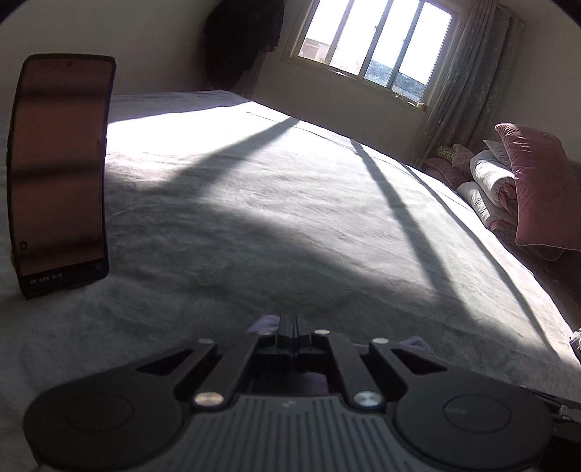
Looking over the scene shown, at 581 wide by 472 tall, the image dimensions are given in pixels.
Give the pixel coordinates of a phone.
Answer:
(58, 174)

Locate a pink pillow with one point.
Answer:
[537, 189]

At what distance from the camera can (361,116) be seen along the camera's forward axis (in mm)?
2196

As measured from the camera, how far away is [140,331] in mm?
141

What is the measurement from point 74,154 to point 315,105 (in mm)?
2496

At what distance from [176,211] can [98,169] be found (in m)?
0.111

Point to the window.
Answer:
[374,40]

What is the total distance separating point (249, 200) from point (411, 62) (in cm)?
270.5

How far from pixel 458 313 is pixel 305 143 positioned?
676 mm

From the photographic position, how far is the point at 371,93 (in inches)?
81.87

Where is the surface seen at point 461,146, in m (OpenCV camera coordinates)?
(1.323, -0.840, 1.655)

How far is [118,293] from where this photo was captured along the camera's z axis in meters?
0.157

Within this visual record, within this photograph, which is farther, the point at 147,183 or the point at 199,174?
the point at 199,174

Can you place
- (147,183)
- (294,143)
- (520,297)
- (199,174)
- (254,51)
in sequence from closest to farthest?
1. (147,183)
2. (199,174)
3. (520,297)
4. (294,143)
5. (254,51)

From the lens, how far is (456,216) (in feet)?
2.589

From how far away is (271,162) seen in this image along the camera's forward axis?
494 mm

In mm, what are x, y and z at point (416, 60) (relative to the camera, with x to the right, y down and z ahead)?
(1235, -1892, 1906)

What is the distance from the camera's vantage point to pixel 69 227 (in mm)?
140

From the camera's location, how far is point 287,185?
0.419 metres

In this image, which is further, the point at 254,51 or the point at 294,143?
the point at 254,51
